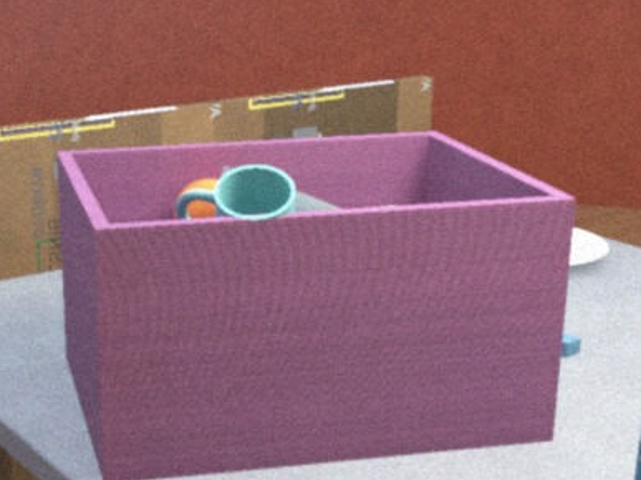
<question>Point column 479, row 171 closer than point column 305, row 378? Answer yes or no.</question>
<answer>no</answer>
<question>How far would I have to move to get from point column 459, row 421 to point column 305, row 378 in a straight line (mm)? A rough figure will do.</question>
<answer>149</answer>
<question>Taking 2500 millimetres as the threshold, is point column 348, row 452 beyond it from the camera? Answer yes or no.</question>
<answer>no</answer>
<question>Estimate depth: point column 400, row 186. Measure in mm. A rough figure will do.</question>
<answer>1321</answer>
